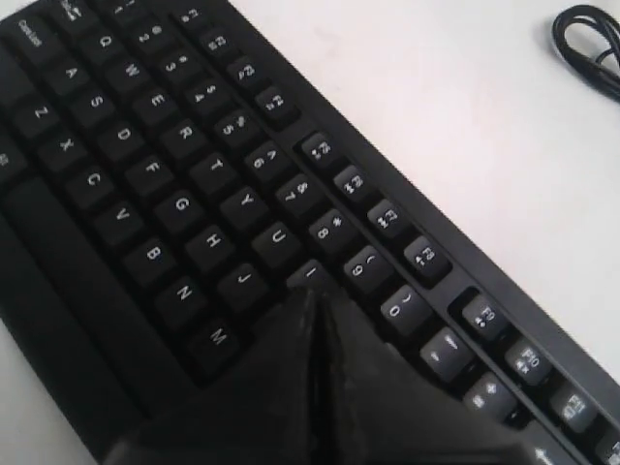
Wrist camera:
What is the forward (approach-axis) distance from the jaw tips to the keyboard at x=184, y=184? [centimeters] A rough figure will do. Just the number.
7
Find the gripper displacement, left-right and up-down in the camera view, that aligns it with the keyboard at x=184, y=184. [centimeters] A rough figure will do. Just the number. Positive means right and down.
(-5, -2)
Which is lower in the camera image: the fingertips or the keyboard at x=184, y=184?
the fingertips
